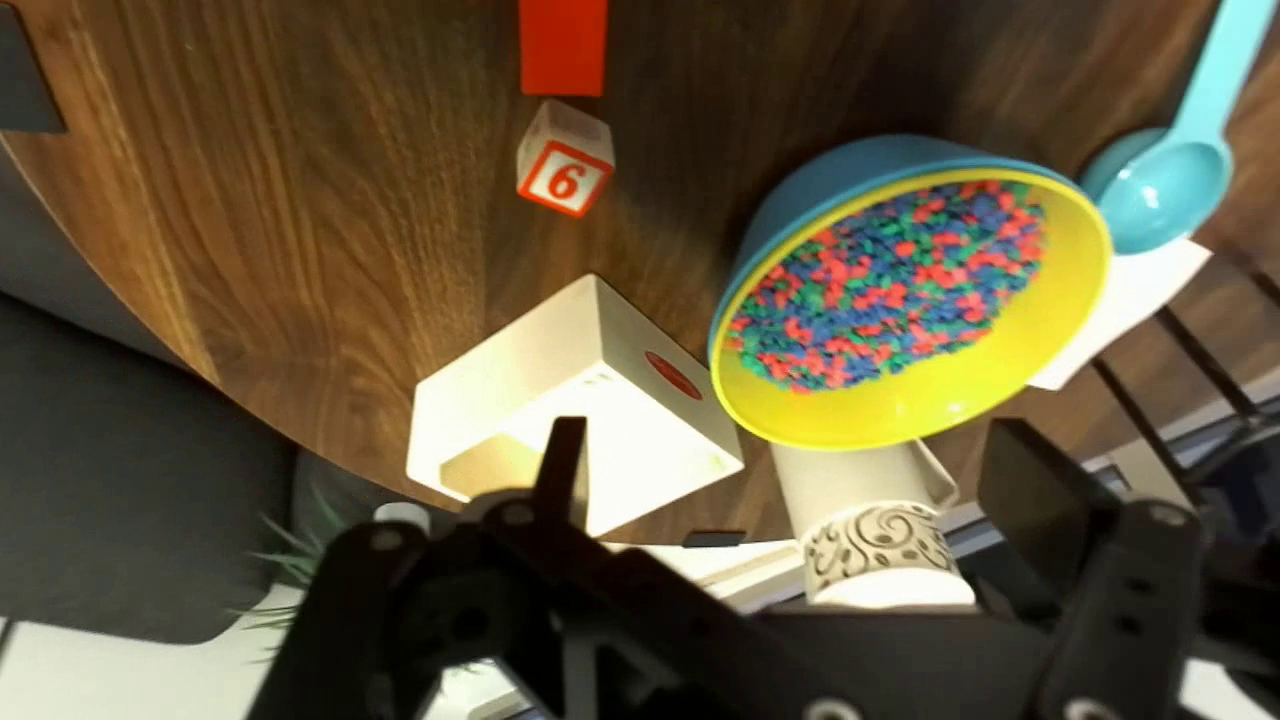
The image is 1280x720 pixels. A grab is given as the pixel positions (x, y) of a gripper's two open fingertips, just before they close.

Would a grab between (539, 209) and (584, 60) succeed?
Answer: Yes

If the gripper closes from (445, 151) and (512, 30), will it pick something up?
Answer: No

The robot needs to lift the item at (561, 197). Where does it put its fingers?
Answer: [[503, 118], [619, 162]]

